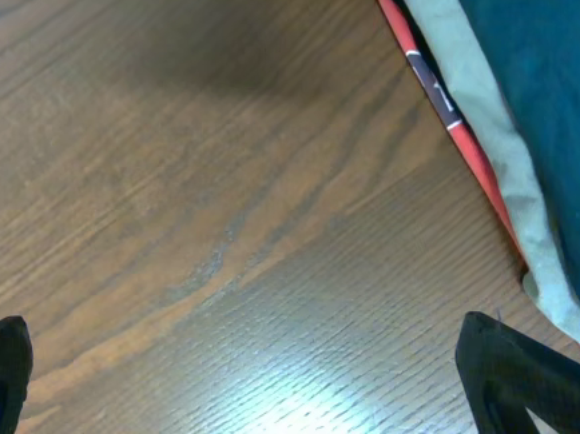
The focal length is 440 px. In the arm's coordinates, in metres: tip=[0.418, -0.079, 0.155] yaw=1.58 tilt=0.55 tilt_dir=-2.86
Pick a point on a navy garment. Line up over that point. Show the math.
Navy garment: pixel (569, 11)
Where the gripper would land: (286, 277)
Gap right in the picture ≈ 0.128 m
Gap up in the picture ≈ 0.124 m
Picture right, in the arm's axes = (cos(yaw), sin(yaw)) = (cos(1.58), sin(1.58)) = (-0.009, 1.000)
Picture up, in the arm's axes = (-sin(yaw), cos(yaw)) = (-1.000, -0.009)
Move = gap right × picture right + gap up × picture up = 0.128 × (-0.009, 1.000) + 0.124 × (-1.000, -0.009) = (-0.125, 0.127) m
New position = tip + move = (0.418, -0.079) + (-0.125, 0.127) = (0.293, 0.048) m
Length of the move = √((-0.125)² + 0.127²) = 0.178 m
Already lined up (within 0.02 m)? 0.178 ≥ 0.02, so no
